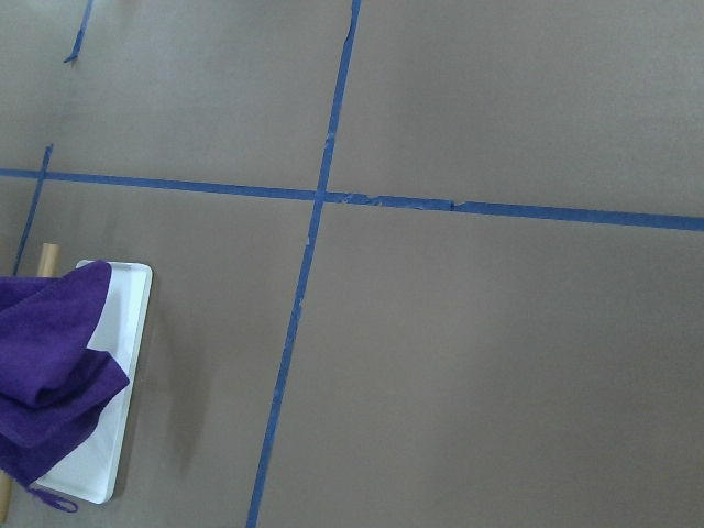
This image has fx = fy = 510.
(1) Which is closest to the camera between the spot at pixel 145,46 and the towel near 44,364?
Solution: the towel near 44,364
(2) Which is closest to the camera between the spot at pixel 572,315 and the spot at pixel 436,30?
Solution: the spot at pixel 572,315
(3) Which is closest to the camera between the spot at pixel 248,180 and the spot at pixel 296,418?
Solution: the spot at pixel 296,418
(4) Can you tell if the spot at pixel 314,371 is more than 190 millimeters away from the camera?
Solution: yes
